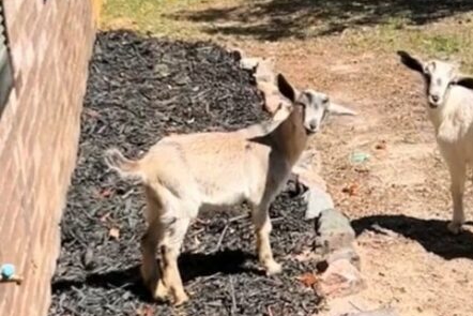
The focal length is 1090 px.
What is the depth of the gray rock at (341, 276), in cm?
469.1
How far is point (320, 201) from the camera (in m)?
5.52
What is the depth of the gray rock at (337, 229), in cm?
512.5
